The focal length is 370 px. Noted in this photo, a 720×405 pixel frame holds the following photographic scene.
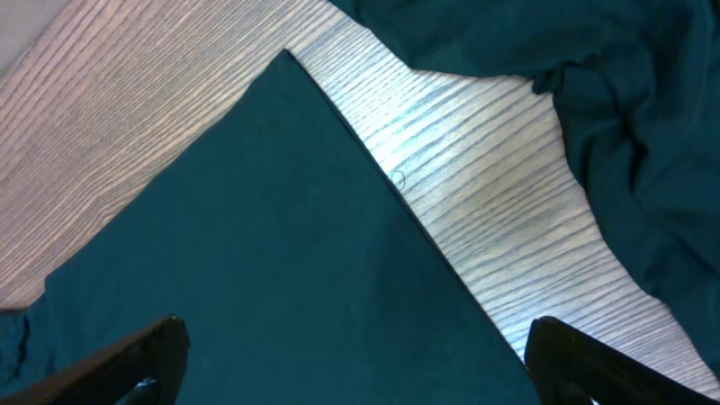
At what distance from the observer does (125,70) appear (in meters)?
0.319

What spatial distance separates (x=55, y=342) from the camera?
38.0cm

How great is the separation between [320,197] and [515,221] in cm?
14.9

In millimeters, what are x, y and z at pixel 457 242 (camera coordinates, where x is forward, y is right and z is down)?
(277, 76, 31)

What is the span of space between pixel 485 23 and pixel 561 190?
0.126 meters

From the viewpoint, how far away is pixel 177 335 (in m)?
0.090

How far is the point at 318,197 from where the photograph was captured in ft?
0.962

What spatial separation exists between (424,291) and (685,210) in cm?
17.7

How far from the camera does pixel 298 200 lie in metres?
0.297

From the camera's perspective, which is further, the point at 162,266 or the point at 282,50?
the point at 162,266

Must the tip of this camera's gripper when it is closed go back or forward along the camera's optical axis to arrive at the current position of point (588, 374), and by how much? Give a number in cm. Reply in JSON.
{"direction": "back", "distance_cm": 2.4}

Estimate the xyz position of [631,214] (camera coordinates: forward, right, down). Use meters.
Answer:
(0.238, 0.181, 0.009)

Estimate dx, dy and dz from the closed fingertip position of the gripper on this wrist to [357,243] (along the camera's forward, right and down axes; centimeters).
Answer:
(19.6, 0.1, -0.1)

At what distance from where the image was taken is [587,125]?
233 mm

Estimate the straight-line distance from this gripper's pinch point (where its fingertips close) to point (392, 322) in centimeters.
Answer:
21.0

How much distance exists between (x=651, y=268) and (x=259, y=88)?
0.309 metres

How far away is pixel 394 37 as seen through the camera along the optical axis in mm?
259

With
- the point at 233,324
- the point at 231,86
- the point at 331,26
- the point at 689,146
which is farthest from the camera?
the point at 233,324

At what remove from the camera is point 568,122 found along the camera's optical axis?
240 mm

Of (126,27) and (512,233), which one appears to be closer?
(512,233)

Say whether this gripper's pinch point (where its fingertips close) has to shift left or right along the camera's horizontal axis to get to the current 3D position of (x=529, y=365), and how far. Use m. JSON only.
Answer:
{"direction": "right", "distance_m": 0.045}

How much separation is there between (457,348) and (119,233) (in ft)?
1.048

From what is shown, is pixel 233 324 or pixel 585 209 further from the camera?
pixel 233 324

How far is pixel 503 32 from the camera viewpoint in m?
0.237

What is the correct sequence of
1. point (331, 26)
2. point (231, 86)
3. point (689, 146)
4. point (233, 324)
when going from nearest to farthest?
point (689, 146) → point (331, 26) → point (231, 86) → point (233, 324)

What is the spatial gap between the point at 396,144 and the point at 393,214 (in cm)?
5.3

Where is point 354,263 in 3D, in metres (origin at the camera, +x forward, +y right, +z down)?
(0.294, -0.001, 0.050)
